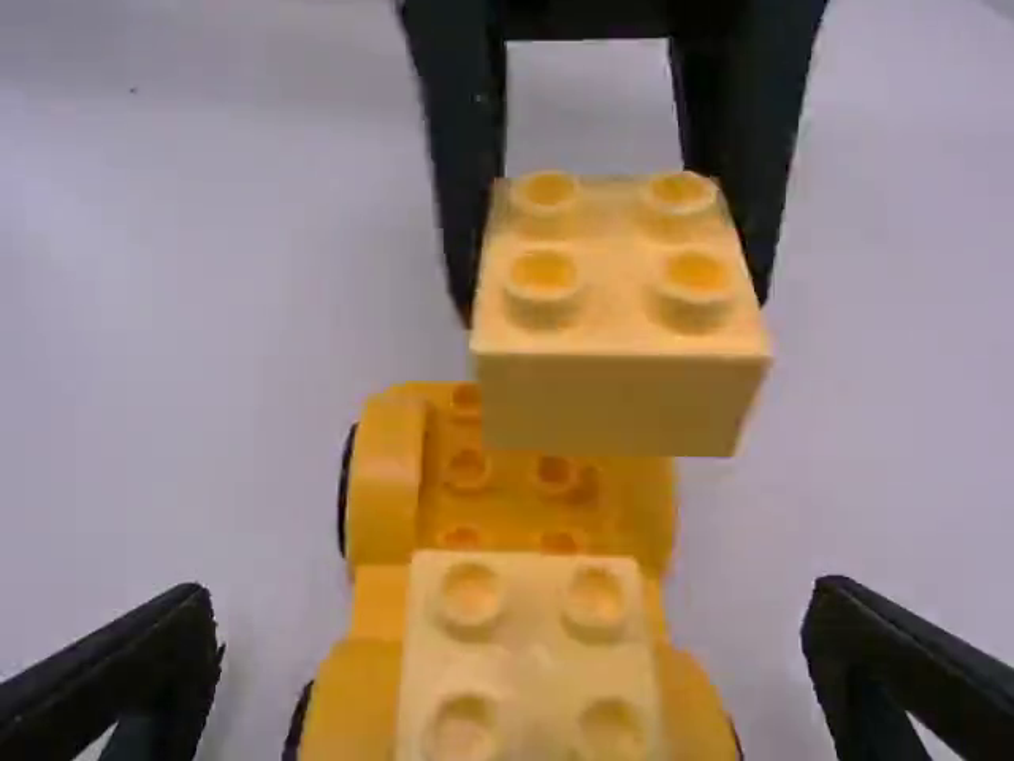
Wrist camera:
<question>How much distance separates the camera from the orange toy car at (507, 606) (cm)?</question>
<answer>Roughly 7.9 cm from the viewpoint.</answer>
